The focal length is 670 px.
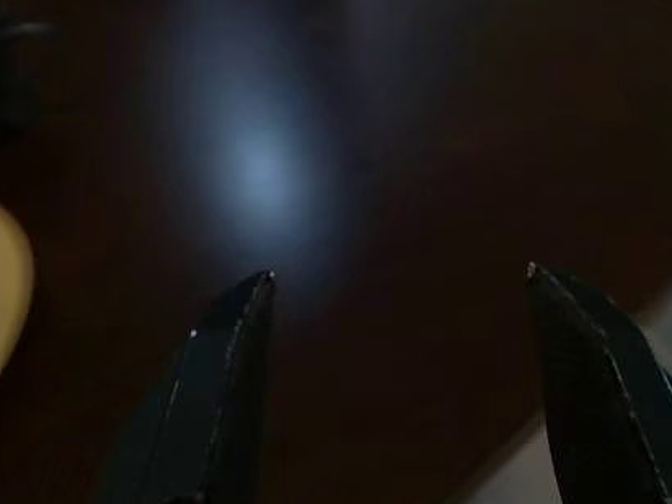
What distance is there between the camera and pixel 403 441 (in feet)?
0.675

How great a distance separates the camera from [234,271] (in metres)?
0.267

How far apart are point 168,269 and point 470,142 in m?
0.151

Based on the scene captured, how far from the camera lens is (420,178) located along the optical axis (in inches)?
11.75

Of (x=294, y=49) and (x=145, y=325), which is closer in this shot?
(x=145, y=325)

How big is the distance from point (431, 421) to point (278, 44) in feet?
0.944

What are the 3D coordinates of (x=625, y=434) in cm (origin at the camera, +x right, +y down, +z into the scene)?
(3.3, 2.1, 7.6)

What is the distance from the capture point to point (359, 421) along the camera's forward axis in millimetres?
212

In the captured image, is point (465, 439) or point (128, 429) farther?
point (465, 439)

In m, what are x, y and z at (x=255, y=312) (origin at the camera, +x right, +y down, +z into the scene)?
(-0.012, 0.009, 0.097)

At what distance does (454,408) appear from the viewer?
0.693 ft

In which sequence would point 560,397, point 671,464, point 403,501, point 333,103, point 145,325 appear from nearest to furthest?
point 671,464
point 560,397
point 403,501
point 145,325
point 333,103

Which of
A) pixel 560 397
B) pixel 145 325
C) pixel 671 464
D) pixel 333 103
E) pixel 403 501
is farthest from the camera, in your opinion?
pixel 333 103

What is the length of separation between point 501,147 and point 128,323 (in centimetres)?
18.2

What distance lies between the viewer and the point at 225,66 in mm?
406

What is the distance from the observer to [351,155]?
31.7 centimetres

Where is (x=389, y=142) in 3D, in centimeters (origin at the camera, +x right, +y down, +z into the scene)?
(2.6, -5.4, 32.2)

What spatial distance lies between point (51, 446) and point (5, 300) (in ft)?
0.203

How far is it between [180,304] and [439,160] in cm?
13.4

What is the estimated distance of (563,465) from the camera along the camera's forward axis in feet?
0.304

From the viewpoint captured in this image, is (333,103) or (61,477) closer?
(61,477)

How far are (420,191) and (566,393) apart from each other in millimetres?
205

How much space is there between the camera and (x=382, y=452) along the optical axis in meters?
0.204
